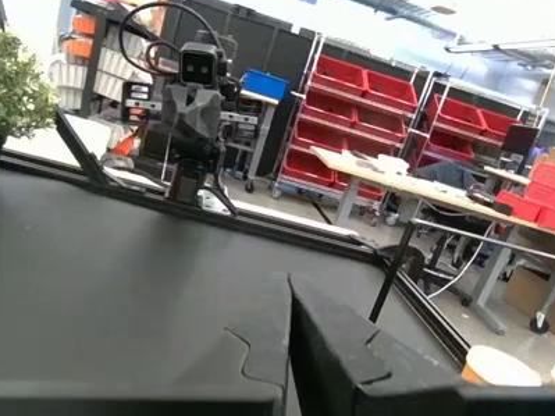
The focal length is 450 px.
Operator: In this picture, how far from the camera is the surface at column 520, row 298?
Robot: Approximately 345.1 cm
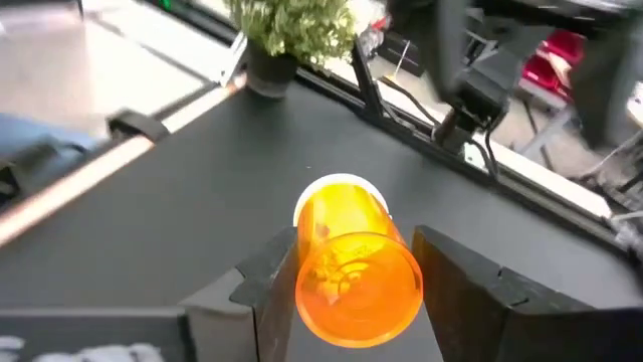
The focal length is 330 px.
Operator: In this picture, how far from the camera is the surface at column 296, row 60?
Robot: Approximately 46.0 cm
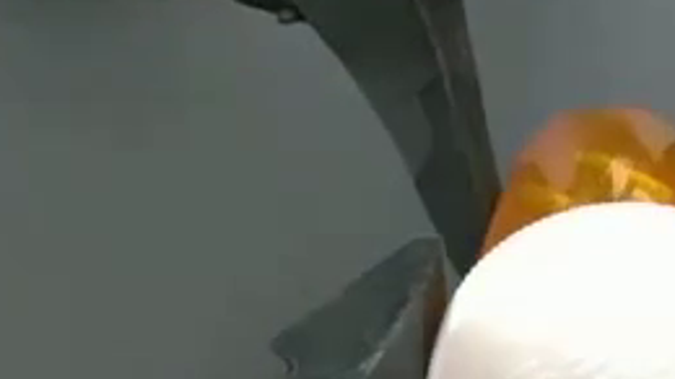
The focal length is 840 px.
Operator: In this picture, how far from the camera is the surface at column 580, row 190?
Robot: Approximately 11.9 cm
